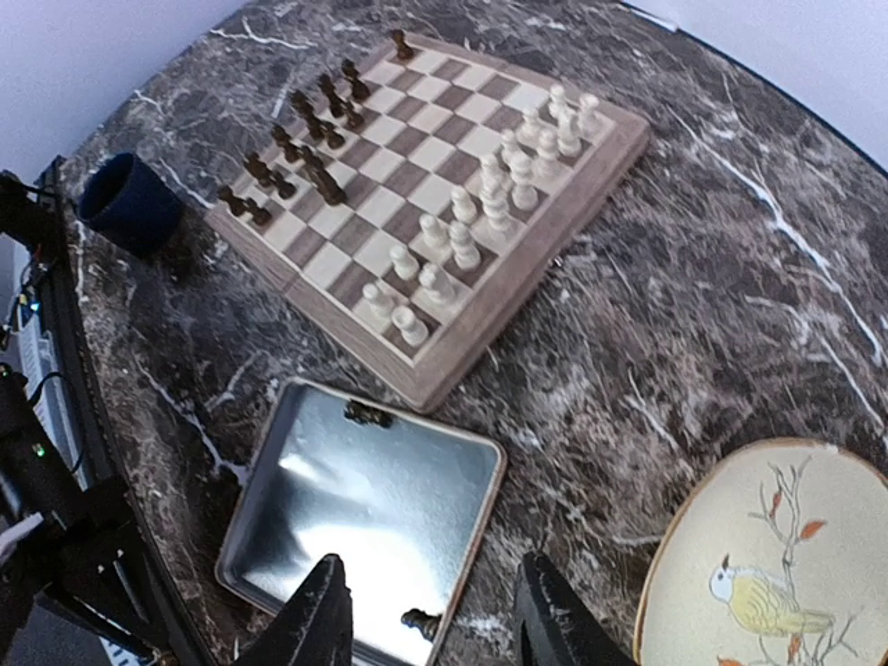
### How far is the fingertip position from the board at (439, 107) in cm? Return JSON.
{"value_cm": 38.1}

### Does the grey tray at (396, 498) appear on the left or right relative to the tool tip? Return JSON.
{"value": "left"}

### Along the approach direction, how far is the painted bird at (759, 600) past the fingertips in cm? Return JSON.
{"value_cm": 5.9}

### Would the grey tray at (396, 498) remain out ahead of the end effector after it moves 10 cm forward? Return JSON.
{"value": true}

